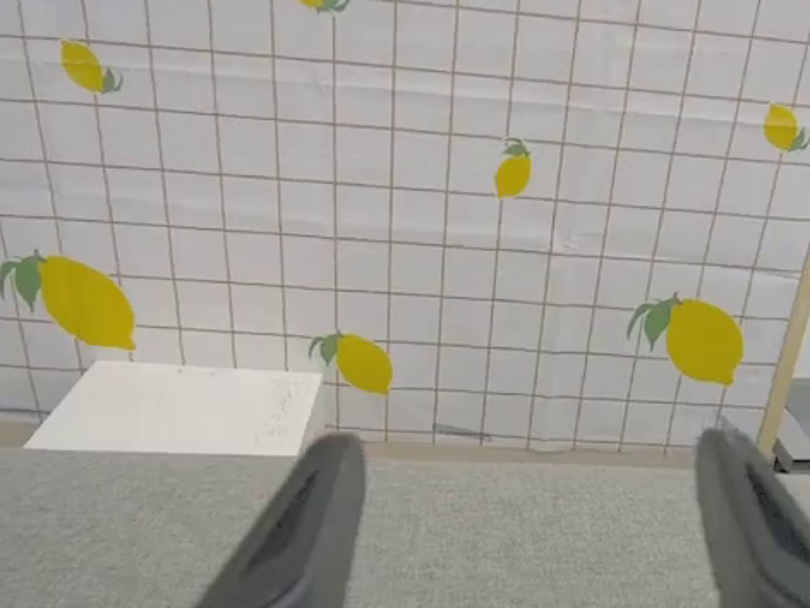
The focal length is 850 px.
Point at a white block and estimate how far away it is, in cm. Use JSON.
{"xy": [179, 411], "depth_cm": 76.6}
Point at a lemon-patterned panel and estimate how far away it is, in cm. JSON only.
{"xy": [172, 124], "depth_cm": 72.3}
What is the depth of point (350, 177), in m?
0.753
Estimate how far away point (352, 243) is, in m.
0.781
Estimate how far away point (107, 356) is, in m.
0.827
